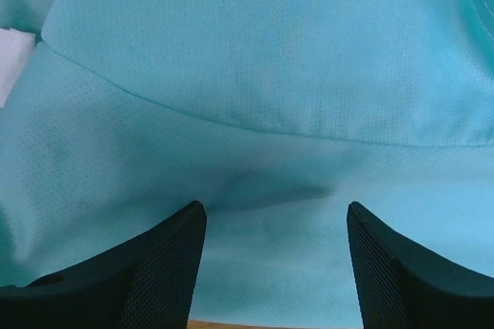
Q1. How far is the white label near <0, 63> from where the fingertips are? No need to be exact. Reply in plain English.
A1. 104 mm in a straight line.

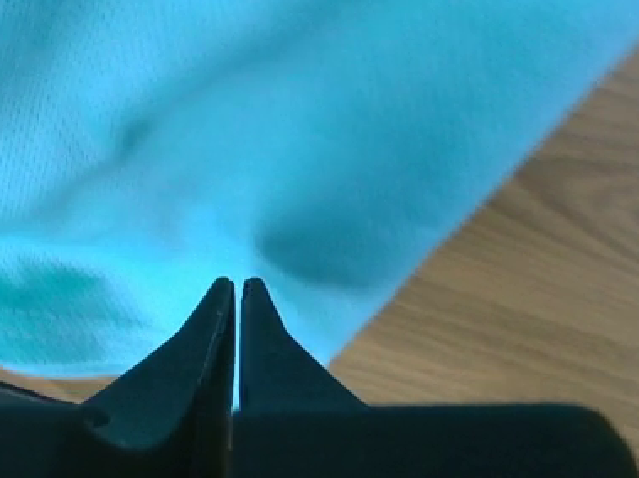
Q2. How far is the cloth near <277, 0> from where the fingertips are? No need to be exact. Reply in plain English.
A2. 71 mm in a straight line.

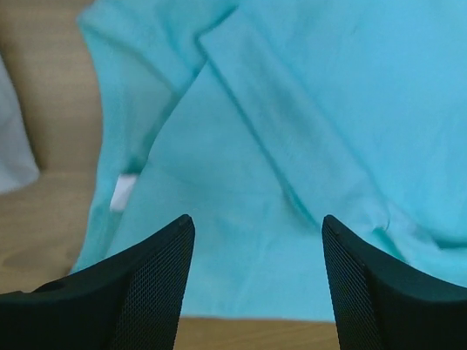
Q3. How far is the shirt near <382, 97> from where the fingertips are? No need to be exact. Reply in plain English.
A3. 141 mm in a straight line.

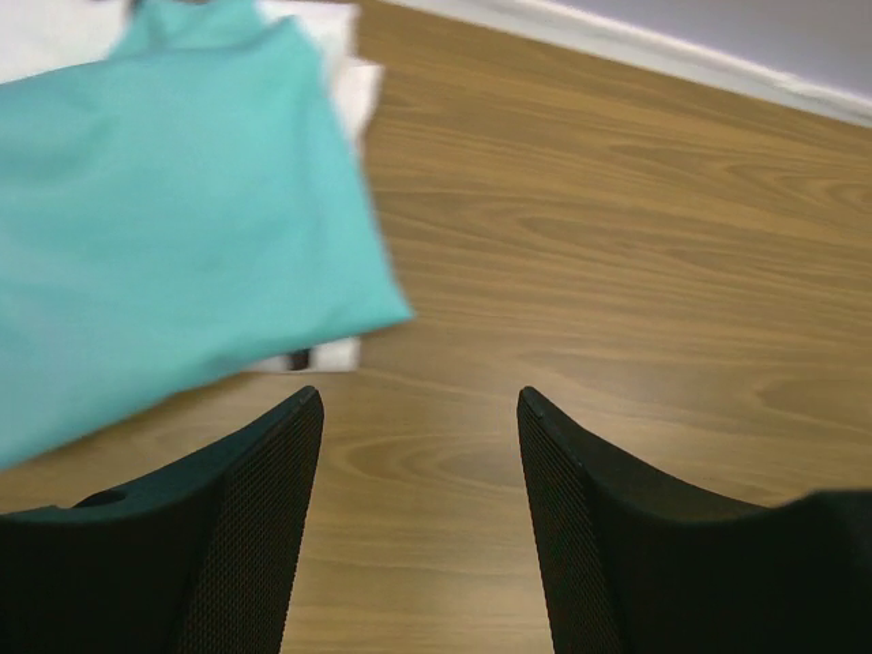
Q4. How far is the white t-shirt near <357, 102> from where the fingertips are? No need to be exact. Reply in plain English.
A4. 251 mm in a straight line.

